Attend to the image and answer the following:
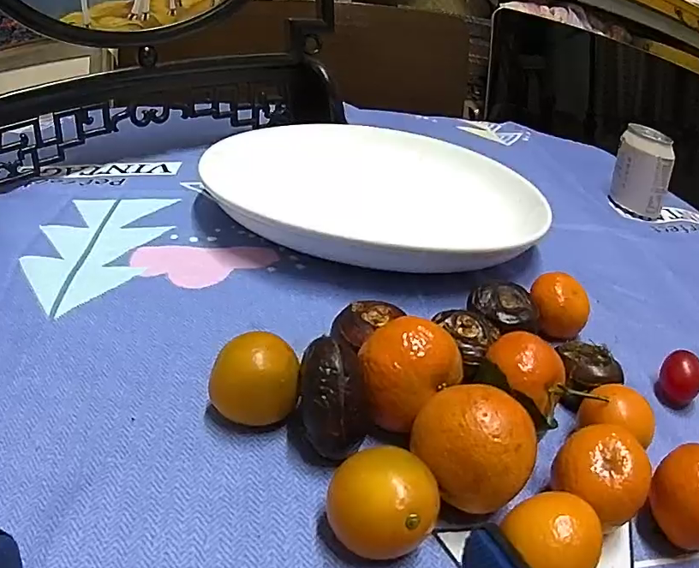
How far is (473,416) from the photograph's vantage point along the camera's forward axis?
16.7 cm

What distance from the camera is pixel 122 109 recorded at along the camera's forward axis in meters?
0.44

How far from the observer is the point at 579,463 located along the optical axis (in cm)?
17.0

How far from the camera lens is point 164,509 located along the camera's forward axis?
162 mm

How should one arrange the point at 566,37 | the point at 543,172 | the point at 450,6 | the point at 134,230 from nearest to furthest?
the point at 134,230, the point at 543,172, the point at 566,37, the point at 450,6

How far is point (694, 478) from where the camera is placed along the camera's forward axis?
16.4cm

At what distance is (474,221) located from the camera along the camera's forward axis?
39.5 cm

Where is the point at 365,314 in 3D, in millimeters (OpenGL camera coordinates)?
(7, -14, -242)

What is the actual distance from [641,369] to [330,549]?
21.7 centimetres

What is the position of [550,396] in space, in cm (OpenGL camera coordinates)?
(8.6, -4.3, -20.7)

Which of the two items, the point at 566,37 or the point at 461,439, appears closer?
the point at 461,439

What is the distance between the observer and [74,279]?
0.918ft

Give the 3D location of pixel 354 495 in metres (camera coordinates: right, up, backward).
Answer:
(0.003, -0.062, -0.147)

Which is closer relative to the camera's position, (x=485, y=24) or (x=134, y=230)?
(x=134, y=230)

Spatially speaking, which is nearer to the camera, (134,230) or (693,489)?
(693,489)

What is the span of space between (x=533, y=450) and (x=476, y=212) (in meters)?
0.27

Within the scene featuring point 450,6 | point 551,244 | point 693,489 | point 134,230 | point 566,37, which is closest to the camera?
point 693,489

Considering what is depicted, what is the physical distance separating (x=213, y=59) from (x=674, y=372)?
0.45 m

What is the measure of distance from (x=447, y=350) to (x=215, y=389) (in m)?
0.09

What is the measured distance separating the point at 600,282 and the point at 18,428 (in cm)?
37.3

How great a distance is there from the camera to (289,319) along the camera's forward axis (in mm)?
267

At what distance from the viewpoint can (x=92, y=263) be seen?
0.981 feet

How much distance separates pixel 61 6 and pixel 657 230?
59.1 centimetres
